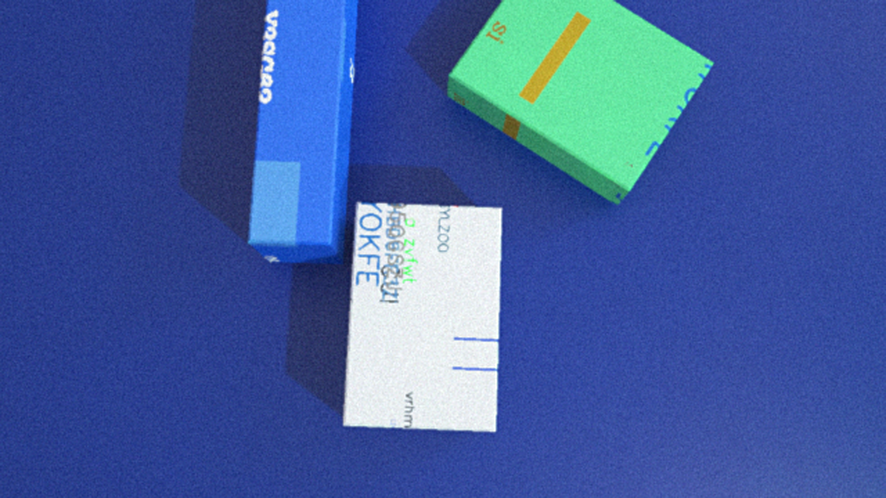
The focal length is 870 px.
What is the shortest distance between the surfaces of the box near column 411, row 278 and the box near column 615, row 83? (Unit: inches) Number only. 1.1
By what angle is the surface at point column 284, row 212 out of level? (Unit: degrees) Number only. 0
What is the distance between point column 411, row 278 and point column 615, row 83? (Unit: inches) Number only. 3.7
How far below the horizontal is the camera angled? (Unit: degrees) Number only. 79
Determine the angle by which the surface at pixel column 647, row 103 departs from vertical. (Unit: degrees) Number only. 90
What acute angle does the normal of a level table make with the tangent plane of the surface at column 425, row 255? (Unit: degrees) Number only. 90
